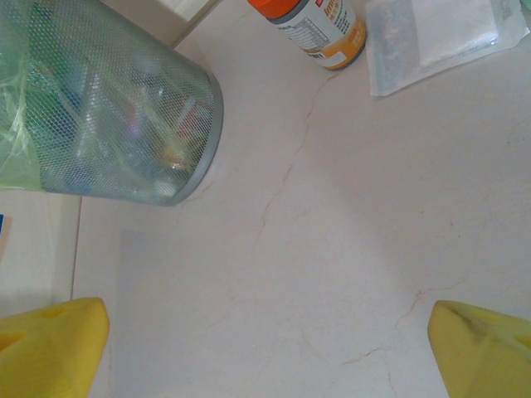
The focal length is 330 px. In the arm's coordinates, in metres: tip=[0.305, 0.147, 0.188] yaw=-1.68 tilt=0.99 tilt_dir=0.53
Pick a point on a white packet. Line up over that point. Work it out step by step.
White packet: at (419, 39)
Going straight down, the gripper lands at: (441, 301)
Gap right in the picture ≈ 0.011 m, after correcting for the viewing angle (in raw pixels, the point is left of the landing spot)
Gap up in the picture ≈ 0.199 m
Picture right, in the arm's axes = (cos(yaw), sin(yaw)) = (cos(-1.68), sin(-1.68)) = (-0.109, -0.994)
Picture up, in the arm's axes = (-sin(yaw), cos(yaw)) = (0.994, -0.109)
Move = gap right × picture right + gap up × picture up = 0.011 × (-0.109, -0.994) + 0.199 × (0.994, -0.109) = (0.197, -0.033) m
Target = tip + move = (0.305, 0.147) + (0.197, -0.033) = (0.502, 0.114) m
Distance to move = √(0.197² + (-0.033)²) = 0.200 m
Lined up before the move (within 0.02 m)? 0.200 ≥ 0.02, so no
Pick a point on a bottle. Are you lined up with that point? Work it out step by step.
Bottle: at (325, 28)
Going straight down, the gripper lands at: (441, 301)
Gap right in the picture ≈ -0.044 m
Gap up in the picture ≈ 0.209 m
Picture right, in the arm's axes = (cos(yaw), sin(yaw)) = (cos(-1.68), sin(-1.68)) = (-0.109, -0.994)
Picture up, in the arm's axes = (-sin(yaw), cos(yaw)) = (0.994, -0.109)
Move = gap right × picture right + gap up × picture up = -0.044 × (-0.109, -0.994) + 0.209 × (0.994, -0.109) = (0.213, 0.021) m
Target = tip + move = (0.305, 0.147) + (0.213, 0.021) = (0.518, 0.168) m
Distance to move = √(0.213² + 0.021²) = 0.214 m
Lined up (within 0.02 m)? 0.214 ≥ 0.02, so no
